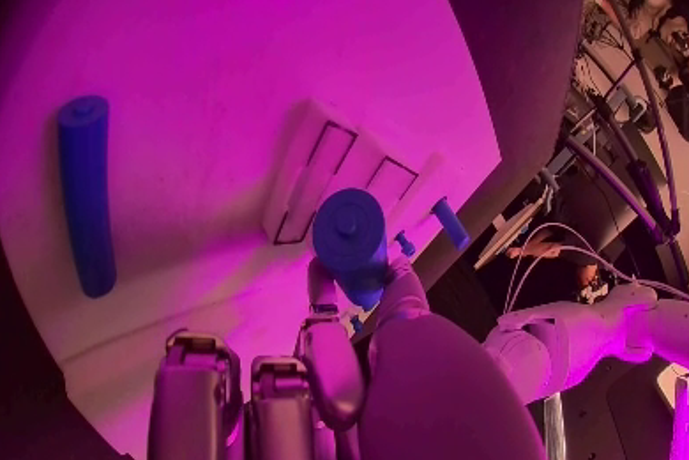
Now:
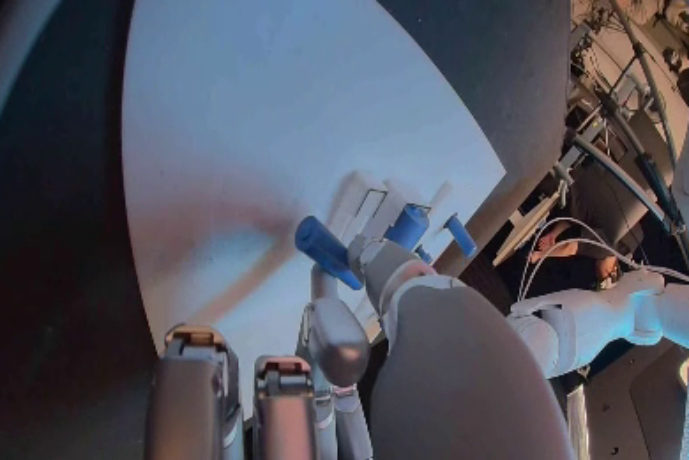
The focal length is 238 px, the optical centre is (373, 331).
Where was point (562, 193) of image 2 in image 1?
[547, 199]
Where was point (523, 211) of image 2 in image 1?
[506, 215]
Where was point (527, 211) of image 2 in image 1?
[510, 216]
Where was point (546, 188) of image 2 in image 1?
[531, 194]
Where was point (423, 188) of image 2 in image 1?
[408, 148]
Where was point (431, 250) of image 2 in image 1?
[415, 239]
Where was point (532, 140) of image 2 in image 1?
[530, 129]
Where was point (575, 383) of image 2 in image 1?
hidden
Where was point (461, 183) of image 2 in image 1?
[454, 158]
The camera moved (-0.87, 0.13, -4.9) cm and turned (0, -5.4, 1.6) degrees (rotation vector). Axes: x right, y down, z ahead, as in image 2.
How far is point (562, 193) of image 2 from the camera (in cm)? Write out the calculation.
Match in image 1: (547, 199)
Lens distortion: too large to triangulate
Depth ≈ 100.1 cm
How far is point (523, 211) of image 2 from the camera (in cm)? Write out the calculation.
Match in image 1: (506, 215)
Lens distortion: too large to triangulate
Depth ≈ 133.8 cm
